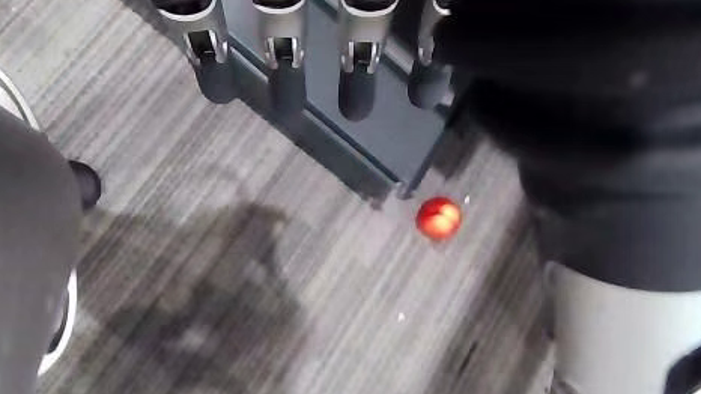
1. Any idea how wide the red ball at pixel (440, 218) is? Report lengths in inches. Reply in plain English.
Measured across, the red ball at pixel (440, 218) comes to 2.5 inches.
